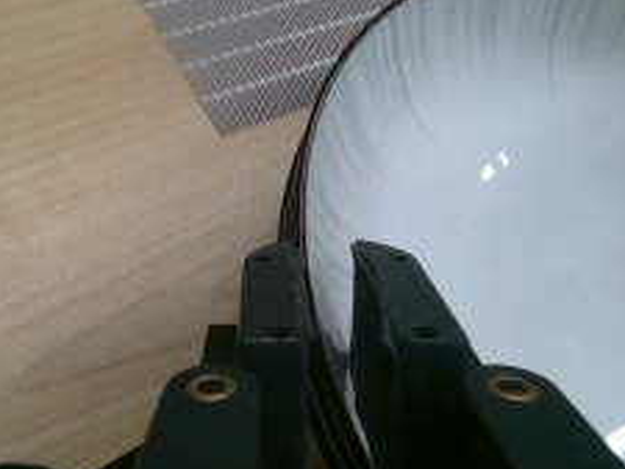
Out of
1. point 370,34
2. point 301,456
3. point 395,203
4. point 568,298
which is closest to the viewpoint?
point 301,456

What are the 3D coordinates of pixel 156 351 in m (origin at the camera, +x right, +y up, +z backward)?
(-0.037, -0.027, -0.138)

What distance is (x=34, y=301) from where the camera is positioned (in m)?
0.14

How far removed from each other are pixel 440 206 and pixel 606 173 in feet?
0.19

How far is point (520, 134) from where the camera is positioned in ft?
0.58

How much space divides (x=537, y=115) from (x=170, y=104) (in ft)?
0.34

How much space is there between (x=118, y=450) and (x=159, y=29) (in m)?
0.12

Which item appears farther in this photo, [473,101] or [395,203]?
[473,101]

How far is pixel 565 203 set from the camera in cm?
17.8

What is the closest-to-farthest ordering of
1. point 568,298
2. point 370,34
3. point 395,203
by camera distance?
point 370,34 → point 395,203 → point 568,298

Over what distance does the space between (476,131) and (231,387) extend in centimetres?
12.4

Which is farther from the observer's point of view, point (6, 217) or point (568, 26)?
point (568, 26)

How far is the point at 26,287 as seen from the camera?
13.6 centimetres

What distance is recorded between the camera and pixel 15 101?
0.513ft

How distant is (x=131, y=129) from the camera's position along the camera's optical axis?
0.533 feet

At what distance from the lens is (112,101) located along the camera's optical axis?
0.540ft

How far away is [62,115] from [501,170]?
4.77 inches

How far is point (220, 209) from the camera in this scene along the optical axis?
159 millimetres

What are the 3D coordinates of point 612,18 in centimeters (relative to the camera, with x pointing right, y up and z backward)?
(8.2, 6.0, -17.5)

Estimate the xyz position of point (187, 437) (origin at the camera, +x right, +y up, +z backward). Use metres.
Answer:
(-0.013, -0.021, -0.059)

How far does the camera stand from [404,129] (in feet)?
0.50

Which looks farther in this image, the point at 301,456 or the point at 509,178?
the point at 509,178

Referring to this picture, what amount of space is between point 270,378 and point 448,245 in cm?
9.3
